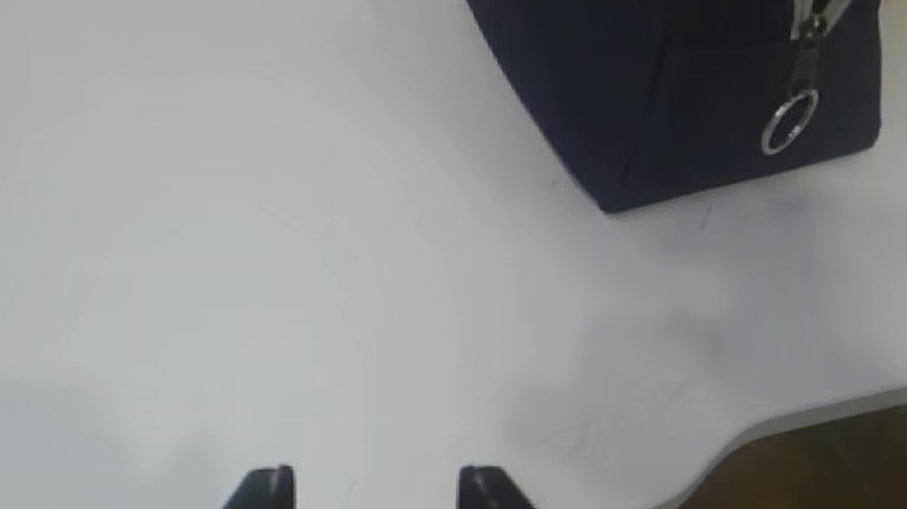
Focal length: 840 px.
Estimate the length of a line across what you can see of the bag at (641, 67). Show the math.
Physical size ≈ 16.6 cm
Opposite edges: (503, 67), (880, 67)
Size in pixels = 880 - 503 = 377 px
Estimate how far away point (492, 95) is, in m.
0.434
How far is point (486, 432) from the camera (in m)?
0.318
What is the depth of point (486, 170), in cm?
40.2
